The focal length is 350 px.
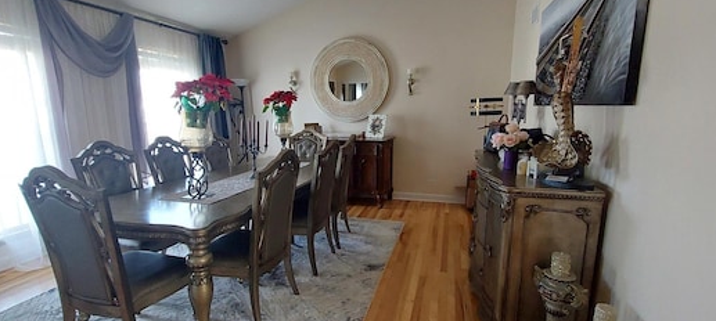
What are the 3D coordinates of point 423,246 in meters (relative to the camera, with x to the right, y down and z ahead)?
(0.58, 0.77, 3.13)

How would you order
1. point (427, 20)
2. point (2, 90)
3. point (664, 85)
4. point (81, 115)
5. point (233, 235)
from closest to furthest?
point (664, 85), point (233, 235), point (2, 90), point (81, 115), point (427, 20)

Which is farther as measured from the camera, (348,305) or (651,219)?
(348,305)

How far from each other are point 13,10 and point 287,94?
7.05 ft

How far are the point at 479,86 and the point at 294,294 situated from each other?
3.18 metres

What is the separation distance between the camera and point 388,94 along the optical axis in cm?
451

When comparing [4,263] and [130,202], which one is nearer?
[130,202]

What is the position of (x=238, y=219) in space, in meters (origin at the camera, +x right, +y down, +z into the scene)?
(-0.62, 0.30, 1.79)

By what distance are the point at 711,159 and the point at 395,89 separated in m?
3.61

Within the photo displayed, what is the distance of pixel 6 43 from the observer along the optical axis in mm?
2620

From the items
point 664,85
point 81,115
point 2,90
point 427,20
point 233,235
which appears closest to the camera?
point 664,85

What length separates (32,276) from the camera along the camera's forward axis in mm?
2606

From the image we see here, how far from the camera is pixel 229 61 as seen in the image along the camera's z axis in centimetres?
507

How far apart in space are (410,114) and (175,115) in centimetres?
291

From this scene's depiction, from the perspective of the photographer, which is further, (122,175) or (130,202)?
(122,175)

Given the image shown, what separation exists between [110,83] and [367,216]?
9.75 feet

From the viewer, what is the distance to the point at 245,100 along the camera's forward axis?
506 cm

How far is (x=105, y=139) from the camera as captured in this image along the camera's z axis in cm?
337

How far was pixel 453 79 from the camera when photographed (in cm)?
427

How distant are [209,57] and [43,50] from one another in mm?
2022

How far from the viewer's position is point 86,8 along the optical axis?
10.4 ft

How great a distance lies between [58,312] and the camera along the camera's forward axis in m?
2.11

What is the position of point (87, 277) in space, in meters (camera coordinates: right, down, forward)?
(-1.20, 0.52, 1.51)
